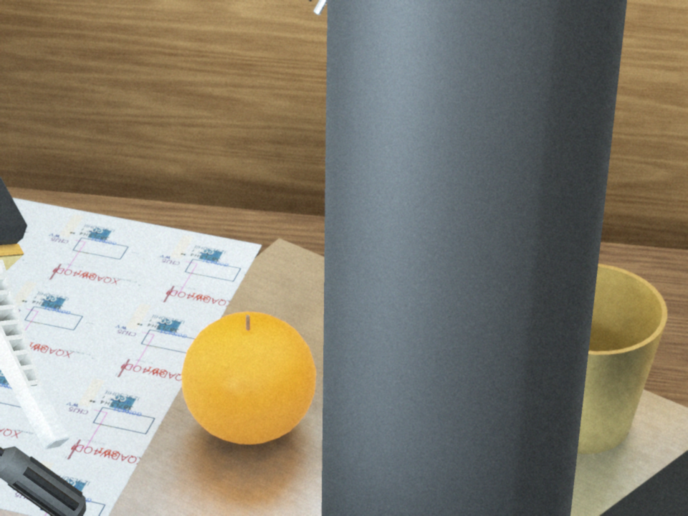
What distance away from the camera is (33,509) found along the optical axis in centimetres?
123.4

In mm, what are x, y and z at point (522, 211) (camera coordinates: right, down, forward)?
(48, -13, 566)

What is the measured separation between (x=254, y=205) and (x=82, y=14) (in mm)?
209

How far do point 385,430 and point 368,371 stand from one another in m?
0.02

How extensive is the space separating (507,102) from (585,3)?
0.106 ft

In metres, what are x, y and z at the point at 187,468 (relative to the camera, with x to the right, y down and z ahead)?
(-0.094, 0.127, 1.266)

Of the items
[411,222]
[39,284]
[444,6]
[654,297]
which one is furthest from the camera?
[39,284]

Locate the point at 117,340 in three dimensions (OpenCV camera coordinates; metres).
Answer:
(-0.147, 0.053, 1.364)

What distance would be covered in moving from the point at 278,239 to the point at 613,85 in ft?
2.94

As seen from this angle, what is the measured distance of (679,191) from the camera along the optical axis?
5.328ft

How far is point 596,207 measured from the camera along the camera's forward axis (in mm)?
592

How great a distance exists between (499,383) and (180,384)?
2.438ft

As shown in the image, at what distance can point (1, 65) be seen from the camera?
164.4cm

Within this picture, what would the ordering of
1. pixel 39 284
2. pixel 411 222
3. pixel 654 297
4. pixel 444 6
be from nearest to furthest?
1. pixel 444 6
2. pixel 411 222
3. pixel 654 297
4. pixel 39 284

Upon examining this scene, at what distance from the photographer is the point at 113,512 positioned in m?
1.23

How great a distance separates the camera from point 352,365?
0.61 metres

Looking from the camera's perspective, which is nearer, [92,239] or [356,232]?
[356,232]

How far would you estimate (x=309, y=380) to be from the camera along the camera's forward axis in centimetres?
126.0

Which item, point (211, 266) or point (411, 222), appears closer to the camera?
point (411, 222)

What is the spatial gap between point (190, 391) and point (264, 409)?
1.87 inches

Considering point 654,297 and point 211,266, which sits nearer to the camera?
point 654,297

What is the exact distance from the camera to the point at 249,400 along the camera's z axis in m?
1.24

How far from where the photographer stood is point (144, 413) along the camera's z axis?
1.30 meters
